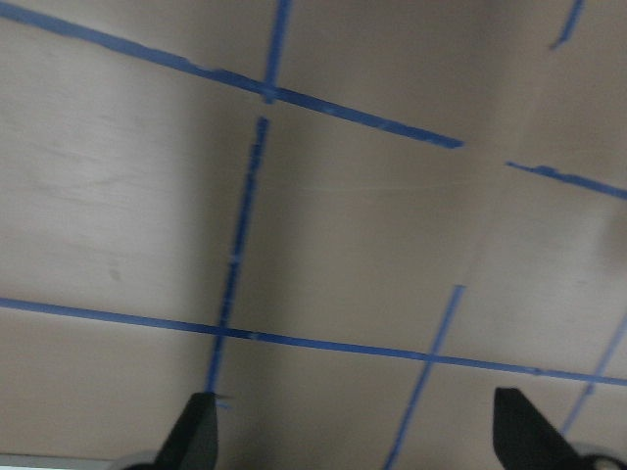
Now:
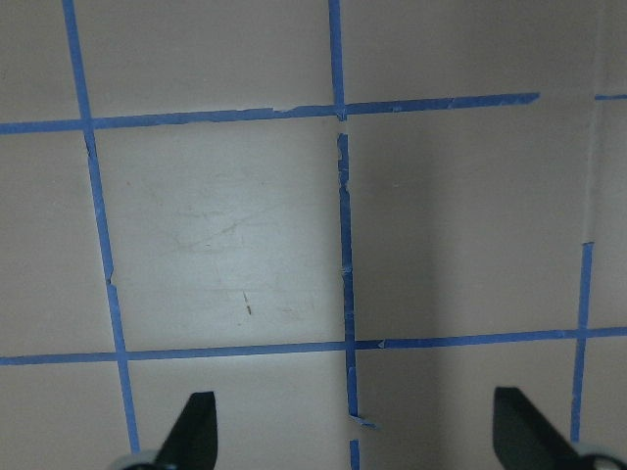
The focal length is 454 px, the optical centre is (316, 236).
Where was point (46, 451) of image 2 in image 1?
[21, 388]
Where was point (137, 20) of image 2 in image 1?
out of view
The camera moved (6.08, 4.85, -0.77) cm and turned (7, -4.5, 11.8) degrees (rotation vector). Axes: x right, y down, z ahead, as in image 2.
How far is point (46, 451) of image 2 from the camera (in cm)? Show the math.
Same point in image 1: (21, 388)
Lens distortion: small
Corrected for the turn = (21, 388) rotated by (-7, 4.5, -11.8) degrees = (97, 499)
Shift in x = 97 - 46 = 51 px
Pixels from centre = 97 - 316 = -219 px
Depth = (focal length * move right - pixels from centre * move ahead) / shift = (454 * 6.08 - (-219) * (-0.77)) / 51 = (2760.32 - 168.63) / 51 = 2591.69 / 51 = 50.8 cm
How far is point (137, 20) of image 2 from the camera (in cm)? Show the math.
Same point in image 1: out of view, so can't triangulate
Depth ~ 41.0 cm
